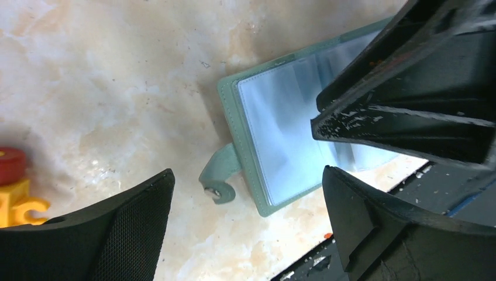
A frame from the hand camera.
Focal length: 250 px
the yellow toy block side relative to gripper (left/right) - Left.
